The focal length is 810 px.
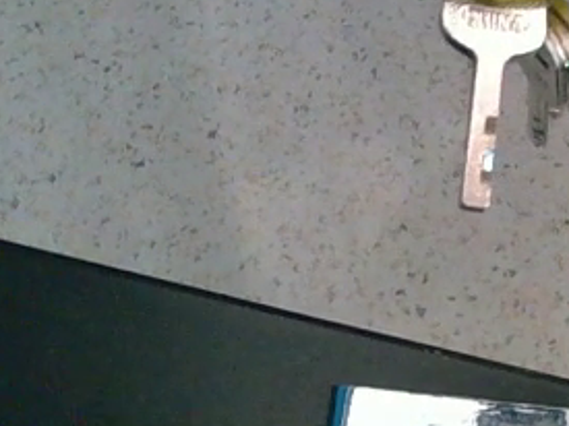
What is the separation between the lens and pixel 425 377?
10.2 centimetres

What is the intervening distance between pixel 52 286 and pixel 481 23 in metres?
0.071

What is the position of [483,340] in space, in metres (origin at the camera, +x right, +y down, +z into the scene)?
(0.068, 0.044, 0.271)

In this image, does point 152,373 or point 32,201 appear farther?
point 32,201

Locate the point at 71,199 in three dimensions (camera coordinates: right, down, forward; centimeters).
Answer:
(-8.2, -0.5, 33.8)

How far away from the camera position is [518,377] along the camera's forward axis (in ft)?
0.324

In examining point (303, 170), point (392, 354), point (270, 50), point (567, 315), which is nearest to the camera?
point (392, 354)

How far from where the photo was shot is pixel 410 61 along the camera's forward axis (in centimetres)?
31.4

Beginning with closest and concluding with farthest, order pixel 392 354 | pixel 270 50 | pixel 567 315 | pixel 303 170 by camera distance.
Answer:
pixel 392 354 < pixel 567 315 < pixel 303 170 < pixel 270 50

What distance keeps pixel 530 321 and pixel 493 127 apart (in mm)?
183

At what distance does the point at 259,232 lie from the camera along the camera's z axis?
310 mm

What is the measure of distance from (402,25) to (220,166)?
91 mm

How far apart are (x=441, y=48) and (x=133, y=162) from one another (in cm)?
13.0

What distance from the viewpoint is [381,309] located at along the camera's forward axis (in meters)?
0.286

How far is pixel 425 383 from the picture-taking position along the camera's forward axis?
102 millimetres

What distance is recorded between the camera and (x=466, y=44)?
0.341 feet

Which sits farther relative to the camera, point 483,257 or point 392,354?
point 483,257

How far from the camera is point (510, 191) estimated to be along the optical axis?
0.938 feet

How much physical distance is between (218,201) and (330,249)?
0.049 meters

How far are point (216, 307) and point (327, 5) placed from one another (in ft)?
0.795

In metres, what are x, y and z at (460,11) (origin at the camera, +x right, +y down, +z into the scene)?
(0.023, -0.027, 0.105)

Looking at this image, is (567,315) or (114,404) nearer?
(114,404)

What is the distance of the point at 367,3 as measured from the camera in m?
0.329
